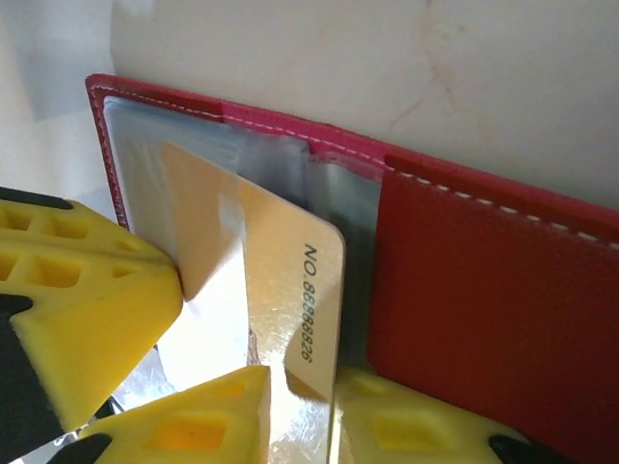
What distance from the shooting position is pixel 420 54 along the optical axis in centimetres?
6.1

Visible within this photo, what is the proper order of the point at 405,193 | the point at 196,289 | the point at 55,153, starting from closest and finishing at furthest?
the point at 405,193 → the point at 196,289 → the point at 55,153

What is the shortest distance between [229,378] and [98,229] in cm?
6.0

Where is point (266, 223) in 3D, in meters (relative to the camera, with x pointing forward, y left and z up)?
(0.079, 0.008, 0.002)

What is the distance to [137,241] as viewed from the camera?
0.12 metres

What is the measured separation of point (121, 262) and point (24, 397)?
3.4cm

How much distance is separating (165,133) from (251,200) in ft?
0.10

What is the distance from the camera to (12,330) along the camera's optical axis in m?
0.08

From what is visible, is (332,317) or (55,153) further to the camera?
(55,153)

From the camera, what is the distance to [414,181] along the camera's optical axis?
0.06 m

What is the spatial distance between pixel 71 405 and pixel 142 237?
0.155ft

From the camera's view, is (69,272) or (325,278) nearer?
(325,278)

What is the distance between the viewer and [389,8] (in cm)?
6.1

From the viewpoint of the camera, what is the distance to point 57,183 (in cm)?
20.4

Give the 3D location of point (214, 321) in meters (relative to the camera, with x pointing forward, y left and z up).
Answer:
(0.109, 0.023, -0.022)

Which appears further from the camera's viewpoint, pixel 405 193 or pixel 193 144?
pixel 193 144

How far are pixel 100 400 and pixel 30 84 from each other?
0.461 feet

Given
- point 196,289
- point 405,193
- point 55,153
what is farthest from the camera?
point 55,153

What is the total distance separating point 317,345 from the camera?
7.9 cm

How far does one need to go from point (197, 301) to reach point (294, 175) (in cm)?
5.1

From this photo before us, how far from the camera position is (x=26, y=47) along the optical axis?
0.538ft

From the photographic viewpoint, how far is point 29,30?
0.15 metres

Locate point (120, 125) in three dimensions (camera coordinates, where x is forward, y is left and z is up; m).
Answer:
(0.110, 0.047, 0.027)
